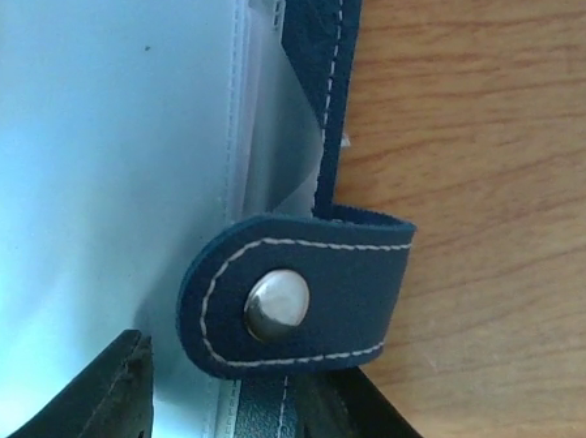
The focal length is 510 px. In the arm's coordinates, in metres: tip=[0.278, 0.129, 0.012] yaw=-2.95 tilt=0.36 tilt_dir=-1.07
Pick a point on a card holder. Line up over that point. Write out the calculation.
Card holder: pixel (349, 252)
Going straight down, the gripper lands at: (230, 352)
Gap right in the image ~ 0.019 m
Gap up in the image ~ 0.026 m
Image right, in the arm's axes = (cos(yaw), sin(yaw)) = (cos(-2.95), sin(-2.95)) = (-0.982, -0.190)
Image up, in the arm's axes = (-sin(yaw), cos(yaw)) = (0.190, -0.982)
Move = gap right * image right + gap up * image up = 0.019 * (-0.982, -0.190) + 0.026 * (0.190, -0.982) = (-0.014, -0.029) m
Goal = tip + move = (0.278, 0.129) + (-0.014, -0.029) = (0.264, 0.100) m
Distance to move = sqrt((-0.014)**2 + (-0.029)**2) = 0.032 m
Lined up to begin with (within 0.02 m)? 0.032 >= 0.02, so no
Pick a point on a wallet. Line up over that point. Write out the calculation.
Wallet: pixel (128, 102)
Going straight down, the gripper lands at: (230, 352)
Gap right in the image ~ -0.015 m
Gap up in the image ~ 0.047 m
Image right, in the arm's axes = (cos(yaw), sin(yaw)) = (cos(-2.95), sin(-2.95)) = (-0.982, -0.190)
Image up, in the arm's axes = (-sin(yaw), cos(yaw)) = (0.190, -0.982)
Move = gap right * image right + gap up * image up = -0.015 * (-0.982, -0.190) + 0.047 * (0.190, -0.982) = (0.024, -0.043) m
Goal = tip + move = (0.278, 0.129) + (0.024, -0.043) = (0.302, 0.086) m
Distance to move = sqrt(0.024**2 + (-0.043)**2) = 0.049 m
Lined up to begin with (within 0.02 m)? 0.049 >= 0.02, so no
